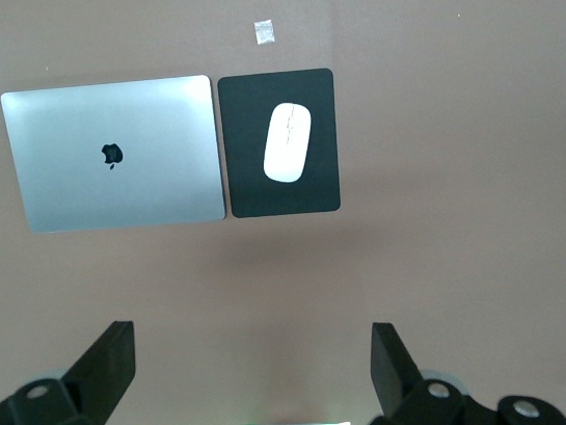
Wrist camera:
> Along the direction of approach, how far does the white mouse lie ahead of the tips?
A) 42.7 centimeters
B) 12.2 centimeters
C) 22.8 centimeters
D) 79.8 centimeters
A
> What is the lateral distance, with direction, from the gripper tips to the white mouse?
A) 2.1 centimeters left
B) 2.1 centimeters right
B
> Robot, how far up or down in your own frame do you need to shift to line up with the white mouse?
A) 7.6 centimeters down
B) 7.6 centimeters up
B
